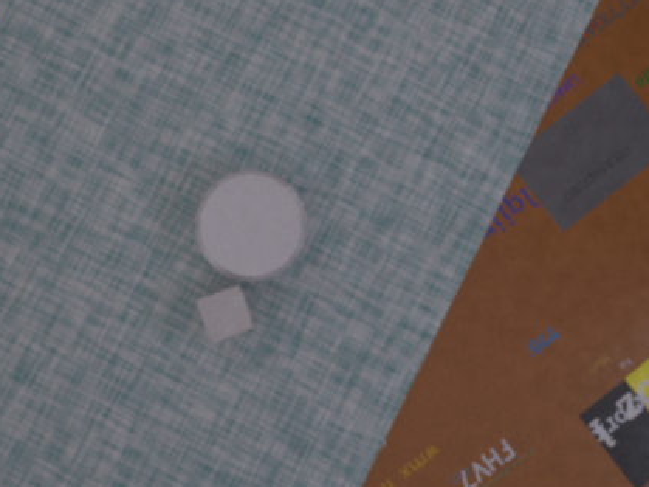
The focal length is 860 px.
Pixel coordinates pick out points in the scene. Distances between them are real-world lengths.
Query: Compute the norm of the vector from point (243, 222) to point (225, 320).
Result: 75 millimetres.
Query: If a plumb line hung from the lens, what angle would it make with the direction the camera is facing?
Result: 3 deg.
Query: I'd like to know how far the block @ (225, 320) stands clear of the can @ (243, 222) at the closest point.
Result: 4 millimetres.
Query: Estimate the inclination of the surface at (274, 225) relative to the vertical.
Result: 90 deg.
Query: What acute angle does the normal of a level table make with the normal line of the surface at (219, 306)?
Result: 0 deg.
